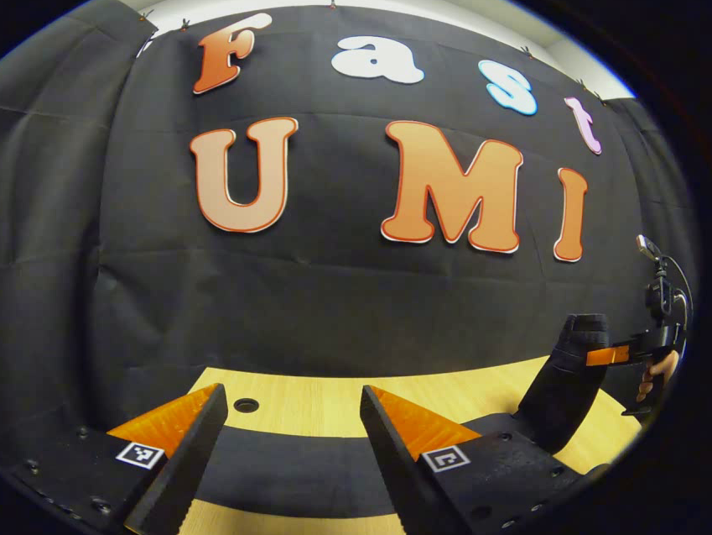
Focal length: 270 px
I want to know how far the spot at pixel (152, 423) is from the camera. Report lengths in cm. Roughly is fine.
7
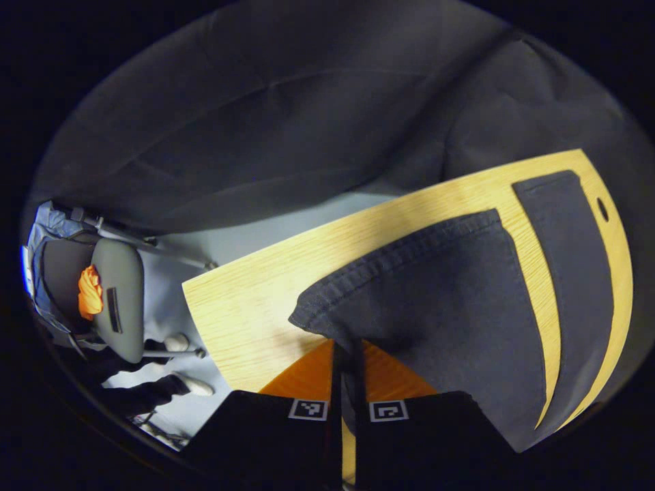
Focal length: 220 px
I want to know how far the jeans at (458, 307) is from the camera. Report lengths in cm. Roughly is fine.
15
